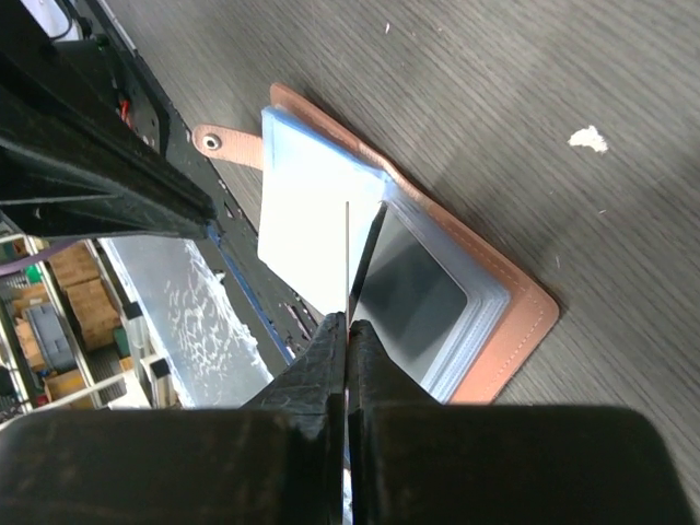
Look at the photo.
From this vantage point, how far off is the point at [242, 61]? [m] About 0.257 m.
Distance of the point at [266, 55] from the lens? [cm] About 23.5 cm.
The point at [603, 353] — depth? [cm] About 13.9 cm.
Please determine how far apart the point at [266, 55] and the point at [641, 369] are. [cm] About 20.9 cm.
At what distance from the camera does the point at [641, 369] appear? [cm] About 13.1 cm.
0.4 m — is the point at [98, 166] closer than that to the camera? Yes.
